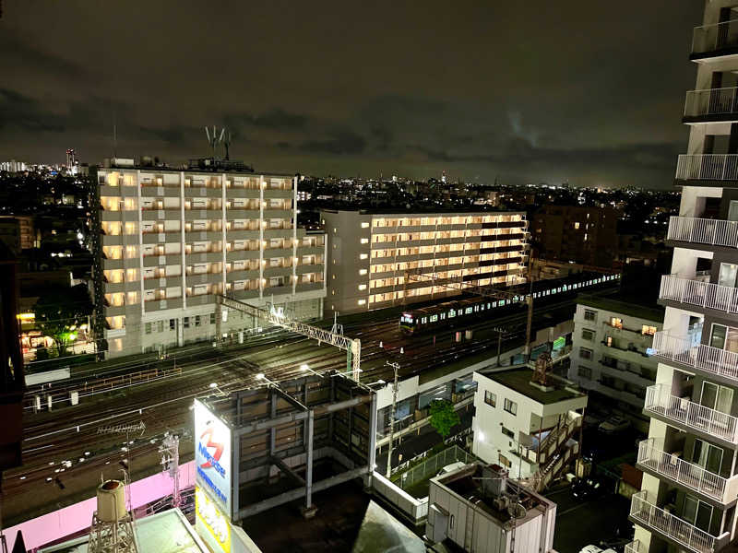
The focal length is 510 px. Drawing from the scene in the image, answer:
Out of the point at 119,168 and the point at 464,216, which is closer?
the point at 119,168

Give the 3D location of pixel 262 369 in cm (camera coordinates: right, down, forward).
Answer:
(-789, 687, 3759)

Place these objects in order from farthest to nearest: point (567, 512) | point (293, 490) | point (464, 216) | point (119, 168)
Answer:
1. point (464, 216)
2. point (119, 168)
3. point (567, 512)
4. point (293, 490)

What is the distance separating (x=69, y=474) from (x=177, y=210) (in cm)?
2264

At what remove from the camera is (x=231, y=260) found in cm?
4422

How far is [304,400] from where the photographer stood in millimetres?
15602

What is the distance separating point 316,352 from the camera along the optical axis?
41.6 meters

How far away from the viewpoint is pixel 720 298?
14.5 metres

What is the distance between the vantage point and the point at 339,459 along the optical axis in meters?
15.9

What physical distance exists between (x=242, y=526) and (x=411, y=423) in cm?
2172

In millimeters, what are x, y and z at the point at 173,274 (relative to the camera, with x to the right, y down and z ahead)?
(-15874, -188, 41281)

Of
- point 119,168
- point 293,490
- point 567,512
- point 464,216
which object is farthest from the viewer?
point 464,216

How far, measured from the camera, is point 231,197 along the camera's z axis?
44.0 m

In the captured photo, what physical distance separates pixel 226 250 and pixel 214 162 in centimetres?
852

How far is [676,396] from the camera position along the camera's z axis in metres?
15.6

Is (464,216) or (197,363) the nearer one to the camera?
(197,363)

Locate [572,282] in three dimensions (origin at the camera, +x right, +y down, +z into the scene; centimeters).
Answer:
(2606, 77, 6500)

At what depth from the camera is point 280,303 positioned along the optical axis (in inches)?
1866

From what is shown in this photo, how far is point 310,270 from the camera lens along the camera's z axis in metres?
49.5

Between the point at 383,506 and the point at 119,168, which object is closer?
the point at 383,506

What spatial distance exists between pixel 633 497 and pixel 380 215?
41.9 metres

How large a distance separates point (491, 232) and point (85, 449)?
181 feet

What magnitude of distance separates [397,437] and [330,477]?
59.9 feet
